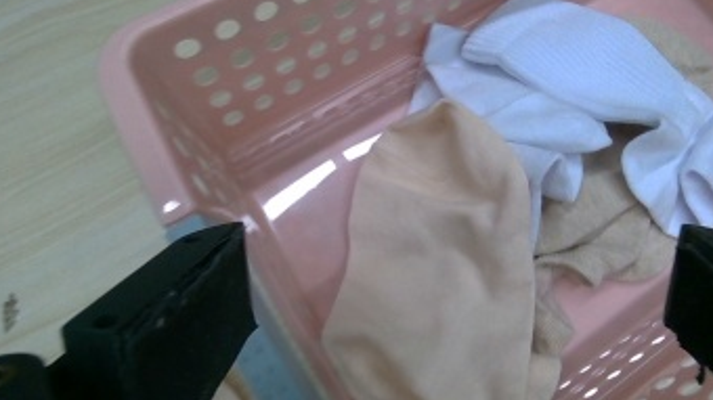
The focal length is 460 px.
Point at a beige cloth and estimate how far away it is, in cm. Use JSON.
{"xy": [445, 342], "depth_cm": 17.4}
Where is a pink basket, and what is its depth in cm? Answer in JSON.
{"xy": [261, 76], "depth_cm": 18.7}
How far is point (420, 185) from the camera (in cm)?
20.2
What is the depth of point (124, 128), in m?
0.13
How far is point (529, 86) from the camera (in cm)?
20.8
